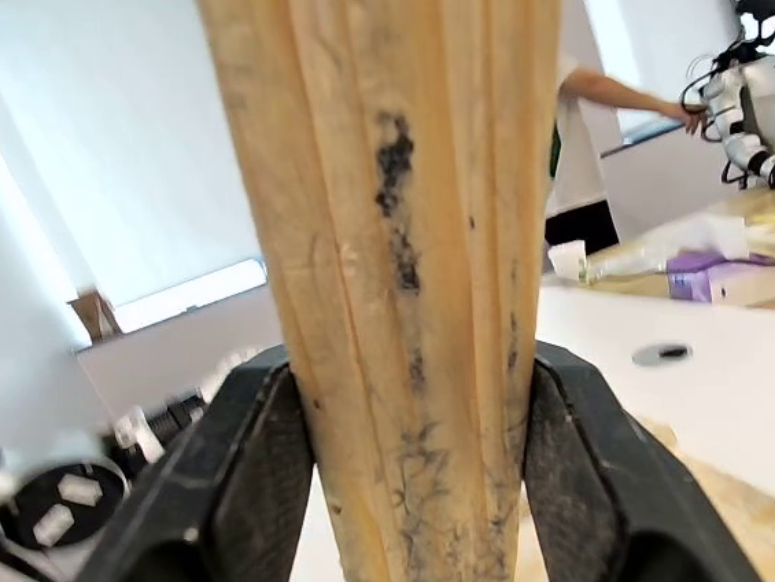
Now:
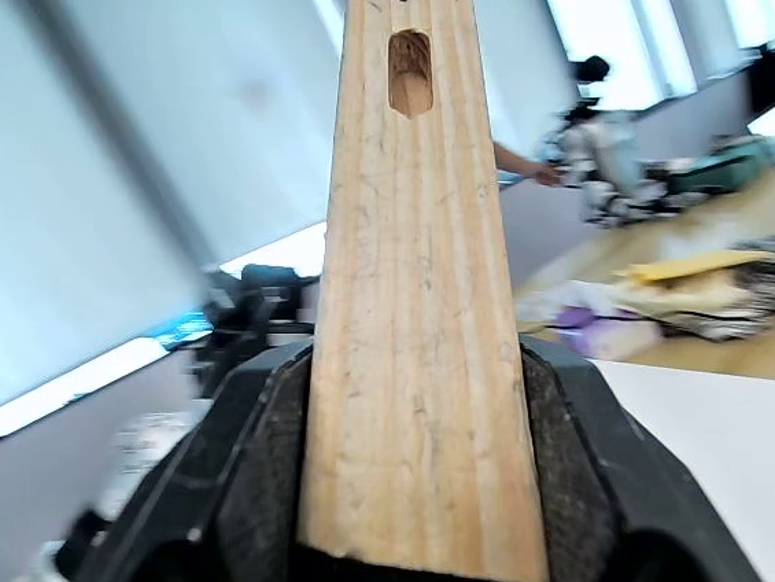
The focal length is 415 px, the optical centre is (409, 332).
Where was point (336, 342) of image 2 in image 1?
moved
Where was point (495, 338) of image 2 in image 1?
moved
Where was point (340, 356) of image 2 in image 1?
moved
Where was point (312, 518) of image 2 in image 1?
moved
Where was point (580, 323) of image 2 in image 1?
[700, 265]
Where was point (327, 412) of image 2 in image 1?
moved
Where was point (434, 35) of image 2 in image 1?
out of view
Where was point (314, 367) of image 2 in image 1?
on the gripper
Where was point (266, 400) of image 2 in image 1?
on the gripper
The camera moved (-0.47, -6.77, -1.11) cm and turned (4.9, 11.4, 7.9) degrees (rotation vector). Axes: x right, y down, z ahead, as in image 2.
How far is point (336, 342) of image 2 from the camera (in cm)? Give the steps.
Match in image 1: it moved, so can't triangulate
Estimated depth ≈ 7.8 cm
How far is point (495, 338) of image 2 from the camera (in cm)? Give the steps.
Match in image 1: it moved, so can't triangulate
Estimated depth ≈ 7.7 cm
